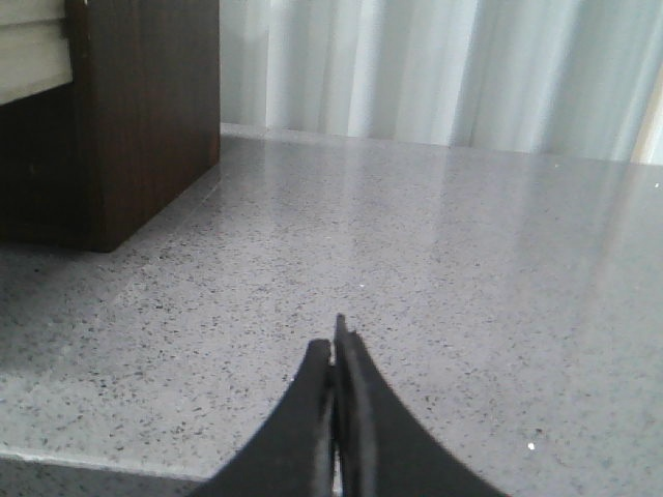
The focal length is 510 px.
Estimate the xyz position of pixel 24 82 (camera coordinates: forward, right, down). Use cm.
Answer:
(27.1, -16.0, -8.1)

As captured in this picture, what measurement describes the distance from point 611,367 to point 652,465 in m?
0.071

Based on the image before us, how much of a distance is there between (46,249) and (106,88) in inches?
4.71

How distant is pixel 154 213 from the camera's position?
16.53 inches

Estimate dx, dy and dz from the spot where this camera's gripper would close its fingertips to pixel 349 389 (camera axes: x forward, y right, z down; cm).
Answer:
(-2.8, 0.1, -0.5)

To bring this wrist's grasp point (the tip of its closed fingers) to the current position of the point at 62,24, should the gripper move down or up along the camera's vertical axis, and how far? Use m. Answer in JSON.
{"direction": "up", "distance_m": 0.154}

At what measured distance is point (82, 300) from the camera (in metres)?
0.301

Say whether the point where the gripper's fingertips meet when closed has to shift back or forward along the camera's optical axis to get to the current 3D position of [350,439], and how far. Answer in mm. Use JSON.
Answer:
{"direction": "back", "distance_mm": 35}

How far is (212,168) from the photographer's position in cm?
55.8

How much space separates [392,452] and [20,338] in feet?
0.848

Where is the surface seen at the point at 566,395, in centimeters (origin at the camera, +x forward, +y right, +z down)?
(25.9, 12.0, 8.0)

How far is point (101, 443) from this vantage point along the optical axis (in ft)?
0.684

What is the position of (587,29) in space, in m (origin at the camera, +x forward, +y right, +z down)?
(0.685, 0.346, -0.276)

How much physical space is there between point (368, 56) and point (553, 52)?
0.252 metres

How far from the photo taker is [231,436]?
0.217 meters

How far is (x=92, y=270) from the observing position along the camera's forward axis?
334mm

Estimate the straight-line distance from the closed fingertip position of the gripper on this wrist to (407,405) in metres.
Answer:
0.139

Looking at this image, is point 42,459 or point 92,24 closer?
point 42,459

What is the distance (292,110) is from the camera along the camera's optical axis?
76.8 centimetres

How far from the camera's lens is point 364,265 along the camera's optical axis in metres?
0.374

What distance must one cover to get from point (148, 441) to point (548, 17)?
2.316 ft

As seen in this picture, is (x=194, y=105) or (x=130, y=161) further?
(x=194, y=105)

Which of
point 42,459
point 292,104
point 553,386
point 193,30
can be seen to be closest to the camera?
point 42,459

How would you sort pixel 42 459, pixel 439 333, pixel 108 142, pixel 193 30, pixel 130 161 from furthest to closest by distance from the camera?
pixel 193 30 → pixel 130 161 → pixel 108 142 → pixel 439 333 → pixel 42 459

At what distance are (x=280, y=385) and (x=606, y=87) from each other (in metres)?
0.681

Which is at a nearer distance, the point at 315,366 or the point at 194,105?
the point at 315,366

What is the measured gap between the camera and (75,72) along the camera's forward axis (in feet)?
1.014
